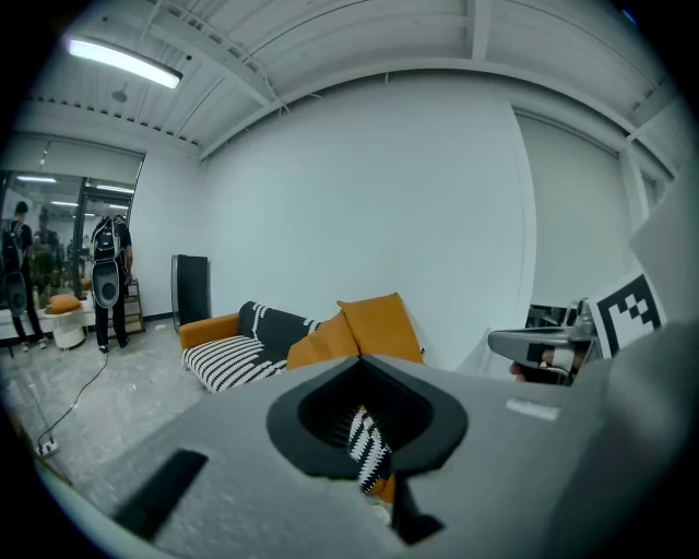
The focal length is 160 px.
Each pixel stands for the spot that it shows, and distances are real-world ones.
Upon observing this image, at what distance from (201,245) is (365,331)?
2244mm

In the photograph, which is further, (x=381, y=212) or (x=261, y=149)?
(x=261, y=149)

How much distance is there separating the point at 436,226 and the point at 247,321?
1.536 m

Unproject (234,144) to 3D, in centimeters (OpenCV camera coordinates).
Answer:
(-139.1, -157.4, 137.2)

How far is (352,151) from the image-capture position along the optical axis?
36.64 inches

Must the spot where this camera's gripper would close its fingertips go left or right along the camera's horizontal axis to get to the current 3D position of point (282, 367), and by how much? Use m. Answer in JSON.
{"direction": "left", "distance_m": 0.450}

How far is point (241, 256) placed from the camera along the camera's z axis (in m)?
1.329

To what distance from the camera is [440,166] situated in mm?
764

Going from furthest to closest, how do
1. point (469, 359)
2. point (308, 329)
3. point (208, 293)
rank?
point (208, 293) > point (308, 329) > point (469, 359)

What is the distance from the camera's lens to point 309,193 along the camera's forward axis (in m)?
1.053

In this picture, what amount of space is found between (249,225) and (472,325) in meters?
1.789

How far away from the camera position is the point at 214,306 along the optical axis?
1577mm

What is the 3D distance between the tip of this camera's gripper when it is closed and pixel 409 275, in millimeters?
824

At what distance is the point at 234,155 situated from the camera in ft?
4.479

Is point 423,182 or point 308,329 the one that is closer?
point 423,182

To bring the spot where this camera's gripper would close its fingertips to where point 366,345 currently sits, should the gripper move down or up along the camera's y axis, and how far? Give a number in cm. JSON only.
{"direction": "down", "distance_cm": 22.7}

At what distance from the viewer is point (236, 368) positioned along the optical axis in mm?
802

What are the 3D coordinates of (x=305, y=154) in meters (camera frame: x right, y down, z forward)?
(-0.356, -0.935, 1.051)

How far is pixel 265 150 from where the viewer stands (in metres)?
1.192

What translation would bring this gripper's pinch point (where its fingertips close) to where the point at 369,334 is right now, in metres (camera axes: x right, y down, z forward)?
(0.067, 0.193, 0.582)

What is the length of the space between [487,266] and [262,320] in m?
1.541

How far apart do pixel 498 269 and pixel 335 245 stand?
93.8 cm

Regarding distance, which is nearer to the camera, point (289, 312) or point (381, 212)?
point (381, 212)

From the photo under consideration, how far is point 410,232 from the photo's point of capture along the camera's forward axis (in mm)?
857

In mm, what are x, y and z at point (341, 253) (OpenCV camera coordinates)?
(-68, -148, 999)

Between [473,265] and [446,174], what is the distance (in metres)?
0.530

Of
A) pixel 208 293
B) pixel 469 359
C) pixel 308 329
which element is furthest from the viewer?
pixel 208 293
